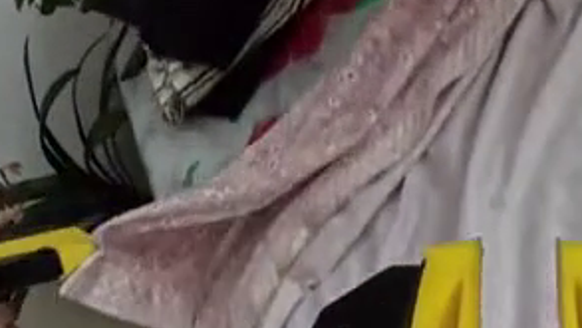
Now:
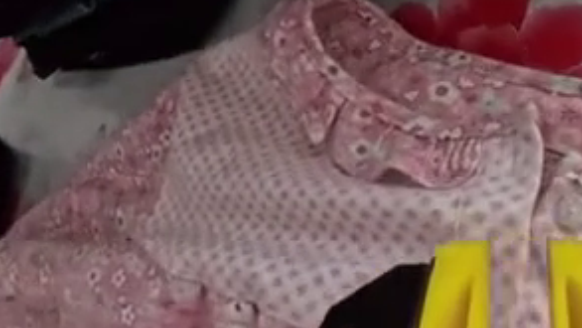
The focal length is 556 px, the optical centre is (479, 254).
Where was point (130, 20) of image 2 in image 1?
out of view
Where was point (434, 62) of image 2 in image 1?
out of view
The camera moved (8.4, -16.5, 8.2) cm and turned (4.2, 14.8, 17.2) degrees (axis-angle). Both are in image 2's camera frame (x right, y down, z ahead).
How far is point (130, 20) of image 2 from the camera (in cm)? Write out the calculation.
In image 1: out of view, so can't triangulate
Estimated depth: about 34.0 cm
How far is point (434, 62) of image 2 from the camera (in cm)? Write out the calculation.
In image 1: out of view, so can't triangulate
Estimated depth: about 23.1 cm
